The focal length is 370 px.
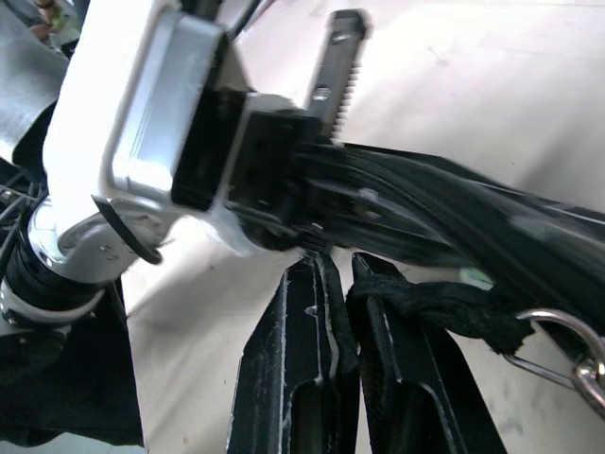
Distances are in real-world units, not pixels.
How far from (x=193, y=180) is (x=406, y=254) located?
60 millimetres

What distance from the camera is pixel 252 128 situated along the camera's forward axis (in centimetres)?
10.8

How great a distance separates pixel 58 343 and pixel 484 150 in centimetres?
30.3

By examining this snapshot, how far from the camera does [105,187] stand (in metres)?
0.077

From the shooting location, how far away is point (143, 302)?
1.042ft

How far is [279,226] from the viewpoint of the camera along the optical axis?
0.114m

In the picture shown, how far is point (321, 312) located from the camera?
0.224 feet

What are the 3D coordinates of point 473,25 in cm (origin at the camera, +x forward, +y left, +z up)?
(25.4, -12.1, 14.0)

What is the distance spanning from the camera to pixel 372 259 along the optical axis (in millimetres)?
84

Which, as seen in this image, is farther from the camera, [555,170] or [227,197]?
[555,170]

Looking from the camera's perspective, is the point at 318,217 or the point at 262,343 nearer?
the point at 262,343

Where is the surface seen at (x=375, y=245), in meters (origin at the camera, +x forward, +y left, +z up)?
(0.108, -0.023, -0.005)

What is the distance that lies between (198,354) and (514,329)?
0.219m

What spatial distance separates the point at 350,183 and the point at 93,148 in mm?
61

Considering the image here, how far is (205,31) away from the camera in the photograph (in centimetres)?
7.7

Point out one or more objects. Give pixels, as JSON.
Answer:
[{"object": "black zipper pull cord", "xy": [429, 304]}]

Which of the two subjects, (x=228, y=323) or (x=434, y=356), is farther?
(x=228, y=323)

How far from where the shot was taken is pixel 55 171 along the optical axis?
80 mm
